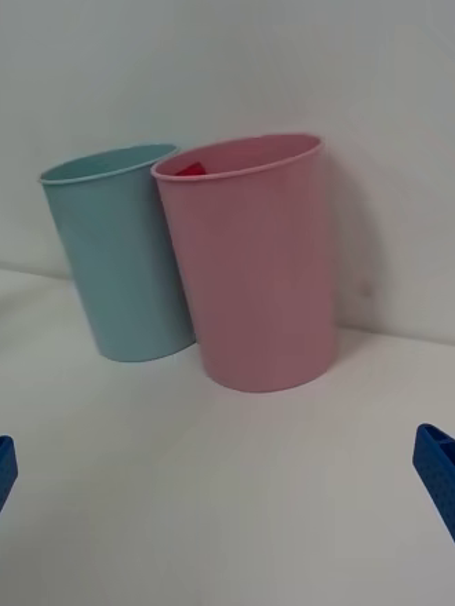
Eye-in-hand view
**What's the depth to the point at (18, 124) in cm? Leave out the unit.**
82.1

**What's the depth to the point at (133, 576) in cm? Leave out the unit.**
37.3

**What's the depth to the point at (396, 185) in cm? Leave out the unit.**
52.7

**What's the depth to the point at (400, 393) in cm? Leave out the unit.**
50.6

